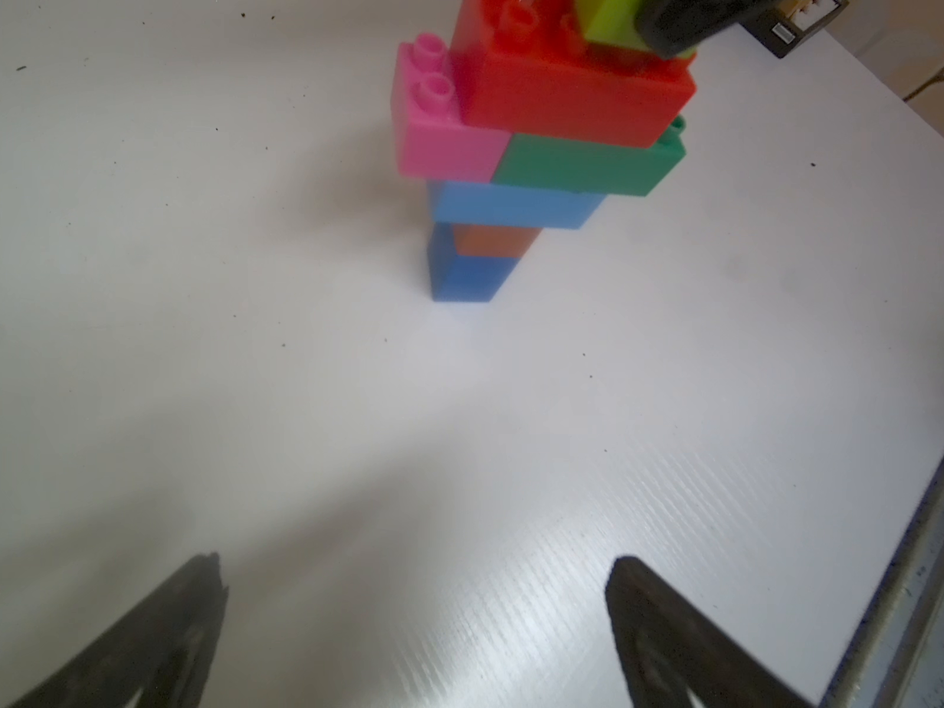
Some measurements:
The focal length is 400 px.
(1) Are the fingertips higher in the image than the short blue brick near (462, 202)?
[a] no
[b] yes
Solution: a
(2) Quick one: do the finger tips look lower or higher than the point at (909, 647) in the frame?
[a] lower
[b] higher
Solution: b
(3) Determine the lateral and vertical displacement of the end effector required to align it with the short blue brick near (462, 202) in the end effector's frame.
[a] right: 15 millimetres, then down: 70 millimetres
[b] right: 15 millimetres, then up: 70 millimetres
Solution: b
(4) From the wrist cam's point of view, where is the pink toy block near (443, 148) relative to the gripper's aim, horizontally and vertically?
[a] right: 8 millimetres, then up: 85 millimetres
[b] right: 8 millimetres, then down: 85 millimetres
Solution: a
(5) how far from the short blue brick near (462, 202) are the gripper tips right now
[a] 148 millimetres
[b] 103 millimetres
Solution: b
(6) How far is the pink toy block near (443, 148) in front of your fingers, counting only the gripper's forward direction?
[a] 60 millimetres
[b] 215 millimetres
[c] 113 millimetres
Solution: a
